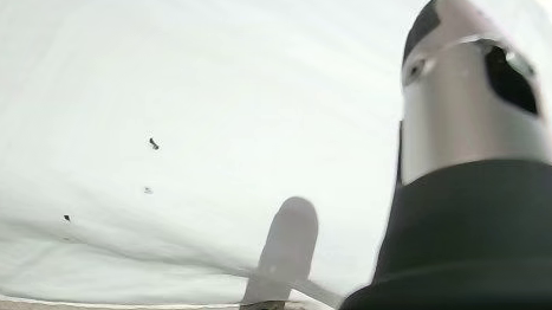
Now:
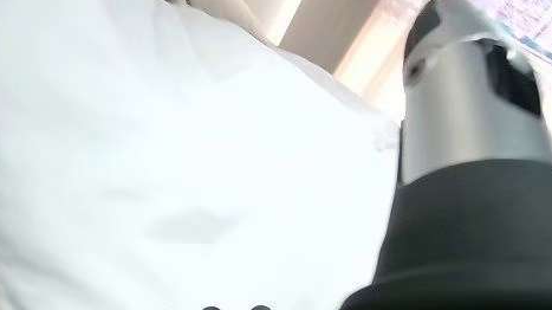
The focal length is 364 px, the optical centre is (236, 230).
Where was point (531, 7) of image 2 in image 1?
out of view
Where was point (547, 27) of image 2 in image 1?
out of view
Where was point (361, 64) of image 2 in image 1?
out of view
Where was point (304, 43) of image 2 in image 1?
out of view
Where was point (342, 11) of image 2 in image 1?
out of view
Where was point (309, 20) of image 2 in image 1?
out of view
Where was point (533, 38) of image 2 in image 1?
out of view
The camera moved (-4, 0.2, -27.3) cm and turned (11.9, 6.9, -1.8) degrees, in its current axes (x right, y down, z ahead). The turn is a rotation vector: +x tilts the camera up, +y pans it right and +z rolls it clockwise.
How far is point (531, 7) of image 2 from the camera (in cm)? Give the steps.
In image 1: out of view, so can't triangulate
Depth by eye ~ 221.2 cm
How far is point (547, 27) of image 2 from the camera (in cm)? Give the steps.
In image 1: out of view, so can't triangulate
Depth by eye ~ 220.8 cm
